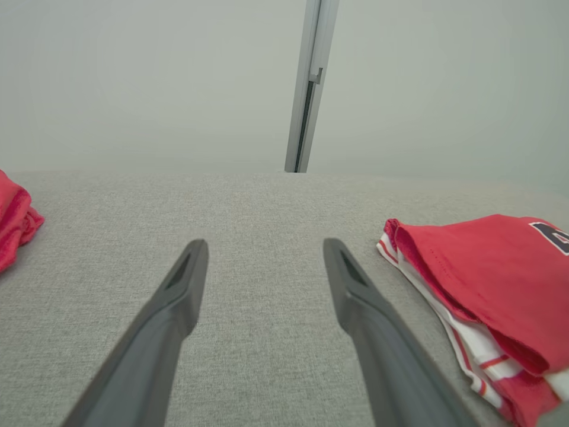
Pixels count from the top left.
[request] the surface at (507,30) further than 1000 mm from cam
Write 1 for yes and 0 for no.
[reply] 0
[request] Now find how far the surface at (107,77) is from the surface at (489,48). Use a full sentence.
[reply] In the real scene, the surface at (489,48) and the surface at (107,77) are separated by 886 mm, point to point.
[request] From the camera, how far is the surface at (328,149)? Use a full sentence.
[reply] Along the camera's viewing axis, the surface at (328,149) is 784 mm out.
